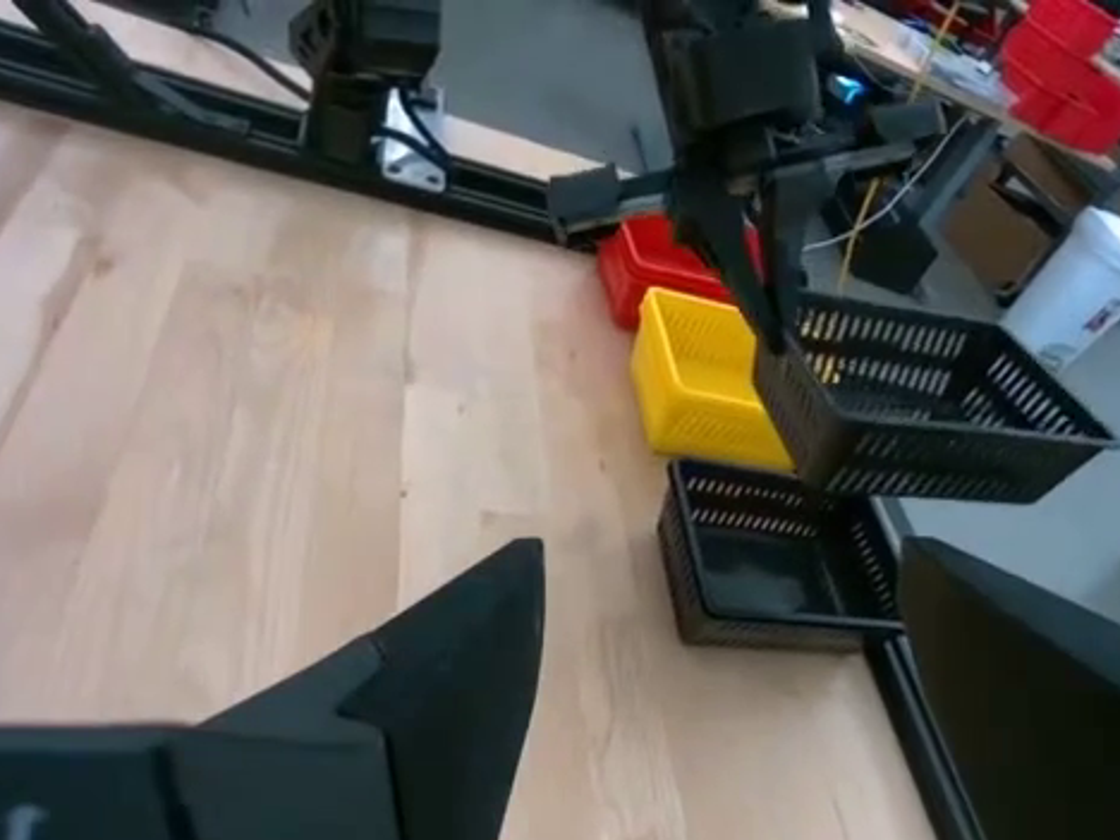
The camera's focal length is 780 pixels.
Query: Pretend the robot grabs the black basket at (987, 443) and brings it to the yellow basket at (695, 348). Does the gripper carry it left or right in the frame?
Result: Left.
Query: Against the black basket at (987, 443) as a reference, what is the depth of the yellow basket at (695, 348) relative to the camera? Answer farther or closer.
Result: Farther.
